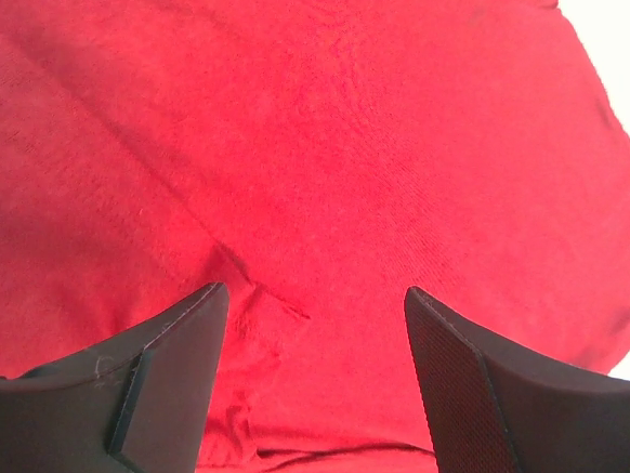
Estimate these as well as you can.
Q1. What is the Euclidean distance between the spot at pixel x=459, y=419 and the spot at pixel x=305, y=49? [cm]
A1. 14.2 cm.

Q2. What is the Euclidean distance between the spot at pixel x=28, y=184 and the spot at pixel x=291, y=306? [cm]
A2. 12.7 cm.

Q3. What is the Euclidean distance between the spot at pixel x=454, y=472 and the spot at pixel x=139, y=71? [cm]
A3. 15.0 cm.

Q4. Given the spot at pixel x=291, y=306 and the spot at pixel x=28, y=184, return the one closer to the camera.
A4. The spot at pixel x=28, y=184.

